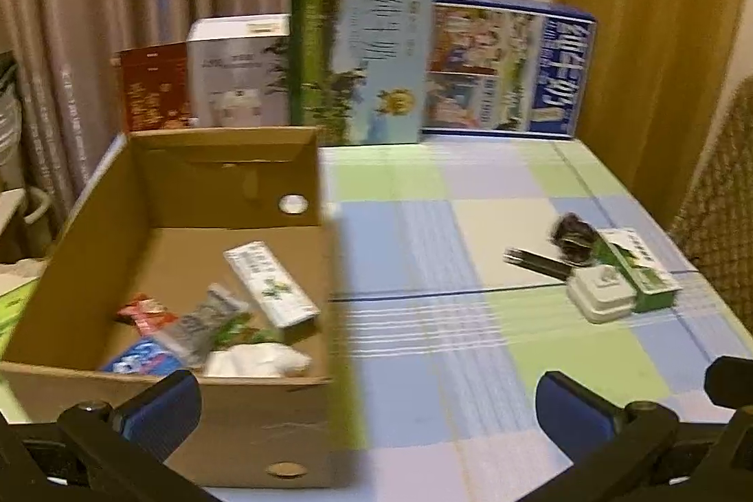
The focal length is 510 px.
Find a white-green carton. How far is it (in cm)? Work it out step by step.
Location: (271, 284)
Edges: (253, 301), (289, 272)
Span in pixels = sqrt((289 - 253)^2 + (301 - 272)^2) = 46 px
True span ≈ 4.5 cm
Distance from the camera = focal length * true span / span in pixels = 510 * 4.5 / 46 = 49.9 cm
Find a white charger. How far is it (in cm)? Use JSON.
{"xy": [600, 289], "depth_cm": 50.2}
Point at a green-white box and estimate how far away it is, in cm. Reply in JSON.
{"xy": [637, 261], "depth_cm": 53.7}
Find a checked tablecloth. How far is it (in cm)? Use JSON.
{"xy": [451, 324], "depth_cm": 49.5}
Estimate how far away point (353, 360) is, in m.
0.453
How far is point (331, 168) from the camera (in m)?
0.721
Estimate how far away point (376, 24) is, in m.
0.660
